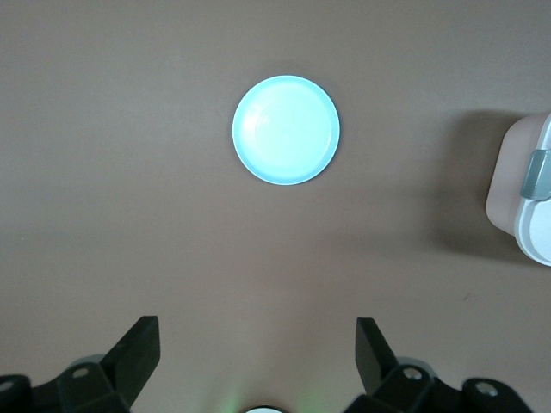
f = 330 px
> pixel (227, 309) further than 60 inches from cam
Write 1 for yes and 0 for no.
0
> distance camera pixel (250, 142)
Answer in a sentence.
Pixel (250, 142) sits about 23 inches away.
> How far does pixel (380, 218) lie from the point of view of this shot? Tell me briefly.
24 inches.
> Under 50 inches from the camera, pixel (448, 104)? Write 1 for yes and 0 for no.
1
> How far is pixel (94, 34) from where the picture was taken? Tell me briefly.
Maybe 23 inches.
> Measure pixel (387, 192) to pixel (250, 142), straight line. Tell me briefly.
~10 inches
> How far away from the viewer does pixel (387, 192) sit? Tell me briefly.
Around 24 inches.
> What's the distance from my viewpoint to pixel (305, 58)? Tell me briefly.
22 inches.
